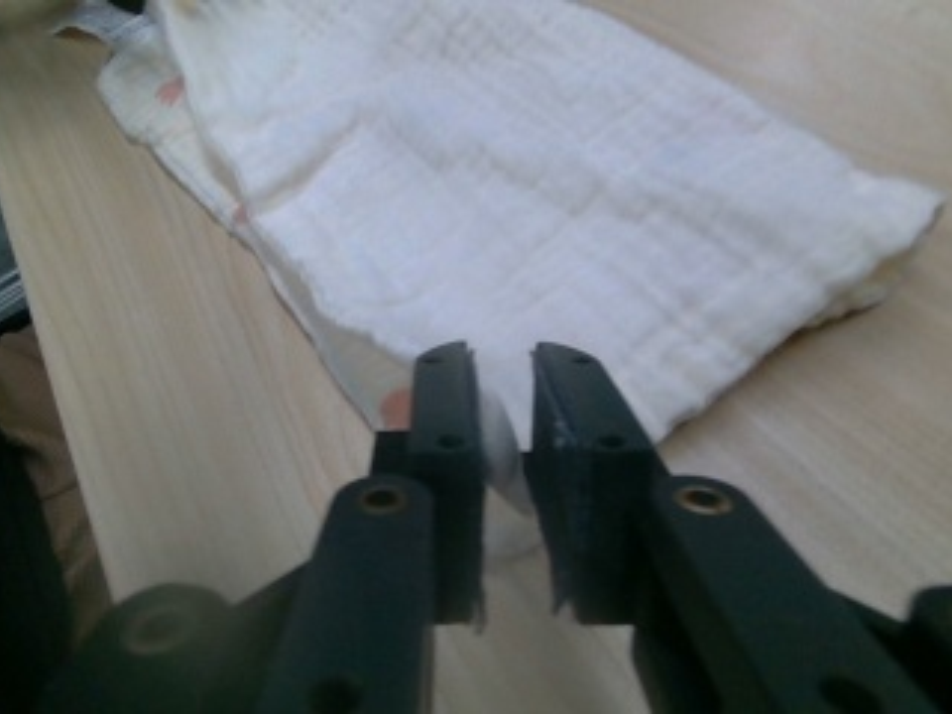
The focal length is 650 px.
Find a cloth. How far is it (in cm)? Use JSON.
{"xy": [495, 182], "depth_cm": 18.7}
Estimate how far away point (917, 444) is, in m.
0.129
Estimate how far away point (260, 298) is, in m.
0.193
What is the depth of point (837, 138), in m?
0.177
